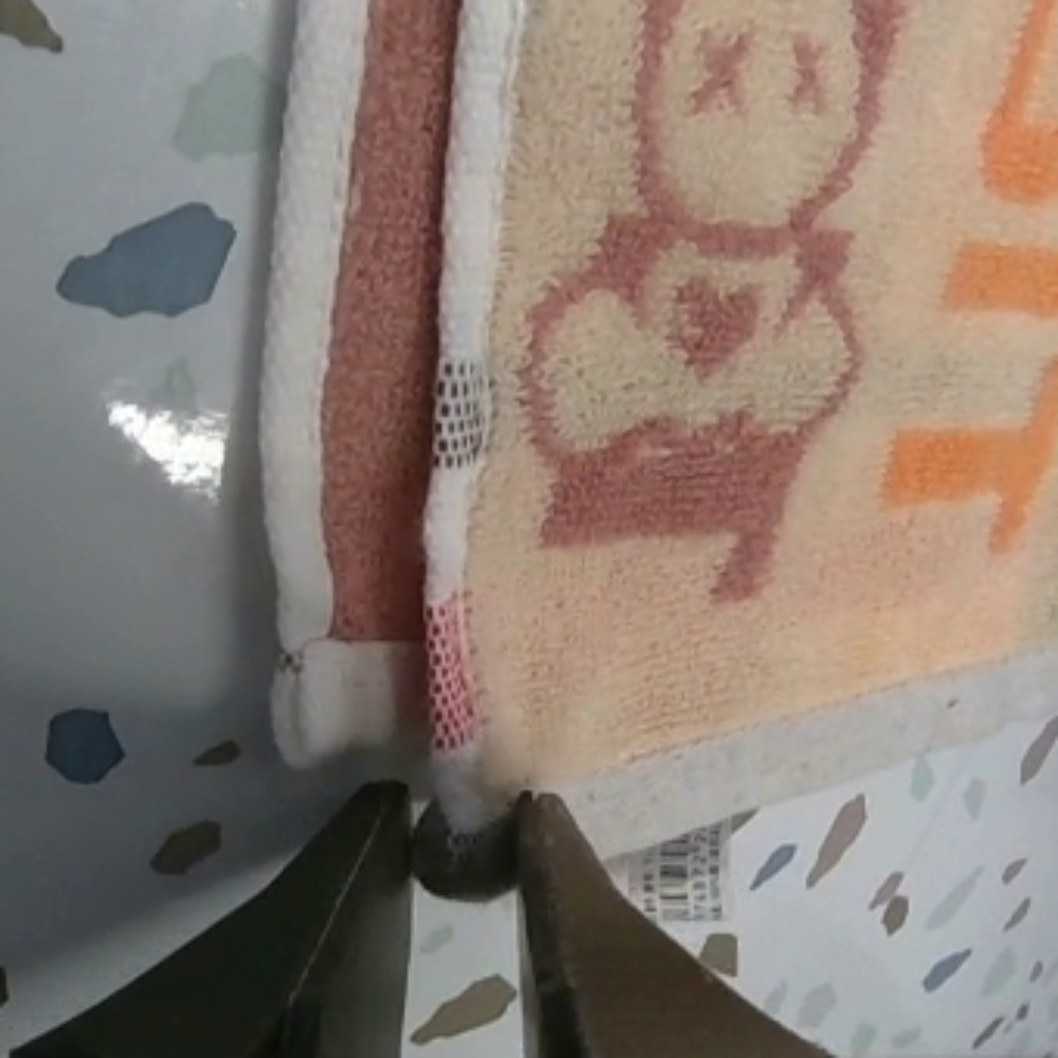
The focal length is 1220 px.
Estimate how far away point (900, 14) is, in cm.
13.6
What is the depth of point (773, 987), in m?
0.25
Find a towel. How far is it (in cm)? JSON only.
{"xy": [353, 300], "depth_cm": 11.5}
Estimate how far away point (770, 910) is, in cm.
23.2
